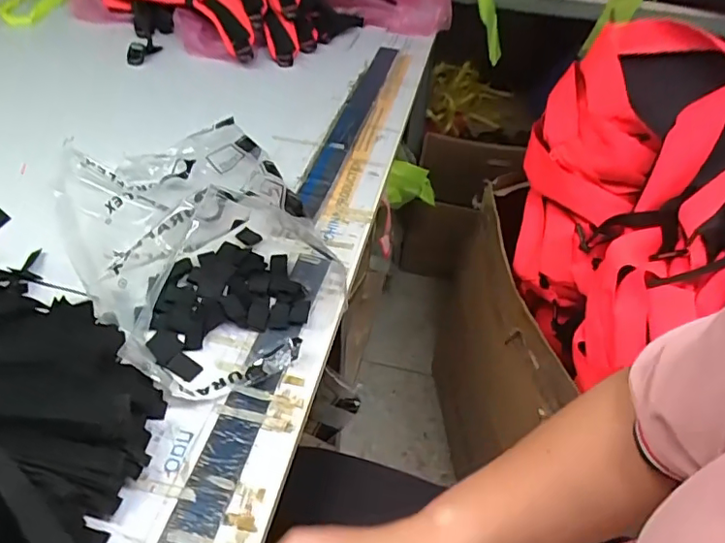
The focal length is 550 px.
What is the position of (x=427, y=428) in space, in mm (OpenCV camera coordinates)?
(166, 396, 1387)

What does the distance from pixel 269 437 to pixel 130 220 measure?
314mm

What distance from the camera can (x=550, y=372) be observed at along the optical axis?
0.78m

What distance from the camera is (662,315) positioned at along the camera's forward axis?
2.167 feet

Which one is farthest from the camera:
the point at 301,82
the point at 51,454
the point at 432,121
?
the point at 432,121

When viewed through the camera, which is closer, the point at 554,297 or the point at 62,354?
the point at 62,354

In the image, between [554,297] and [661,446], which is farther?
[554,297]

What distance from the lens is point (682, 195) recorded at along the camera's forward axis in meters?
0.78

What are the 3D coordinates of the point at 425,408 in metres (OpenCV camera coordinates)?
(0.164, 0.359, 1.435)

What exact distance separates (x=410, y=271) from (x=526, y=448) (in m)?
1.50

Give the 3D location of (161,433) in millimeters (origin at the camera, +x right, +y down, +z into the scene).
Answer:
(-173, 139, 470)

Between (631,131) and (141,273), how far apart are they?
0.77 m

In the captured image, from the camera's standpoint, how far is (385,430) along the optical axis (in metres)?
1.36

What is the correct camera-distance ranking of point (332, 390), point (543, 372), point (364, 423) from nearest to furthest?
point (543, 372), point (332, 390), point (364, 423)

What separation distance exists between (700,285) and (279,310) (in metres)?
0.52

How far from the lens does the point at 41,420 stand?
1.231 feet

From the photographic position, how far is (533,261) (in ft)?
3.06

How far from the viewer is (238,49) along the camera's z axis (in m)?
1.01

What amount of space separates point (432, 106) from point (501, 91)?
470 millimetres

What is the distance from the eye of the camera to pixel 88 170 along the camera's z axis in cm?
66.0

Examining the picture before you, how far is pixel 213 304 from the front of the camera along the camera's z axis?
556 millimetres

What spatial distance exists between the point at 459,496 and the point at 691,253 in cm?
56.5

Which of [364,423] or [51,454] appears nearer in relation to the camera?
[51,454]
